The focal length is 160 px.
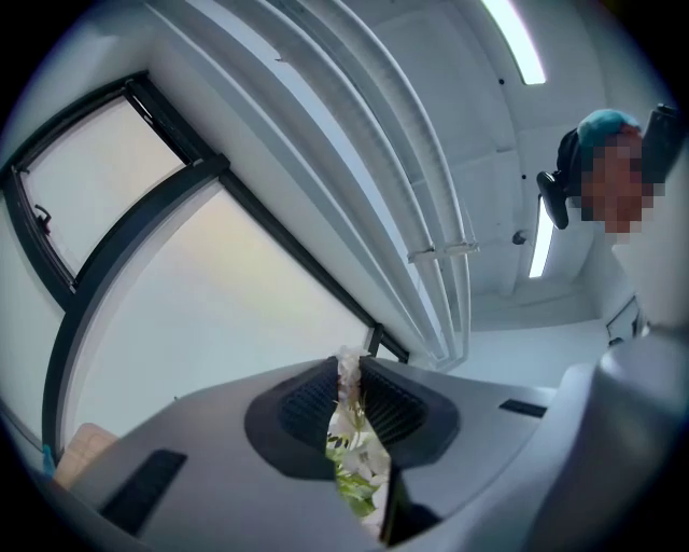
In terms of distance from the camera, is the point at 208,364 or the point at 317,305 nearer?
the point at 208,364

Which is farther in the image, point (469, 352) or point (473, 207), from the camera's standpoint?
point (469, 352)

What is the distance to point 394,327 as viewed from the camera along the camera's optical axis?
1471 mm

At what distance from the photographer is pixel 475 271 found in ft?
8.07

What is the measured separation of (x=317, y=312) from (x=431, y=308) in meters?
1.17

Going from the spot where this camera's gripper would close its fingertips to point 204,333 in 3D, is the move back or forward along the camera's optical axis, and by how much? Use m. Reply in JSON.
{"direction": "forward", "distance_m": 0.443}

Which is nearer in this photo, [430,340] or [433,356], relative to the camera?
[430,340]

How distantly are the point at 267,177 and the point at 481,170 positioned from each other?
2.13 meters

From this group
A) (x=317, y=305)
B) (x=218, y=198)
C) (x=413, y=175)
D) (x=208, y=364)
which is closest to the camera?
(x=208, y=364)

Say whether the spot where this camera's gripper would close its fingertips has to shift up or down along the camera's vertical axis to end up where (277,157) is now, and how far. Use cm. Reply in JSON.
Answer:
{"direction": "up", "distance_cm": 53.7}

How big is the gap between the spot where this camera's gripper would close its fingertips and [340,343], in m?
1.18

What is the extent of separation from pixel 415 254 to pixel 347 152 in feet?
2.31

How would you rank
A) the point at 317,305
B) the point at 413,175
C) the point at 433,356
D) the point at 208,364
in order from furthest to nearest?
1. the point at 433,356
2. the point at 413,175
3. the point at 317,305
4. the point at 208,364

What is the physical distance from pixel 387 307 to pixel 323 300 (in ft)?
1.60

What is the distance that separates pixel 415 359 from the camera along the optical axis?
1.95m

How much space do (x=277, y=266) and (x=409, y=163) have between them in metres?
1.73

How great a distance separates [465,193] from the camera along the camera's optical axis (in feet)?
5.23

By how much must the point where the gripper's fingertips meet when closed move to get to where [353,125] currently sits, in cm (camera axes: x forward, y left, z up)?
(41.4, -2.8, 67.6)

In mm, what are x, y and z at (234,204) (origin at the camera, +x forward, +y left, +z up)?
(719, 584, 384)

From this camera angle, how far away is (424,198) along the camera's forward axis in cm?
166.4

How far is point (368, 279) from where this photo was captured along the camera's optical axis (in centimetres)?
100.2

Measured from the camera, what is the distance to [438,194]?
25.61 inches

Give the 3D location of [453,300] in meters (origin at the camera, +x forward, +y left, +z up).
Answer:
(3.096, -2.338, -0.502)

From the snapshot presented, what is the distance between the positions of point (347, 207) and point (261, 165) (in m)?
0.50

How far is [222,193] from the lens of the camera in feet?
2.19

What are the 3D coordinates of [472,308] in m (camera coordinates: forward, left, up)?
(2.836, -2.635, -0.663)

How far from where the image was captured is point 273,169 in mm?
588
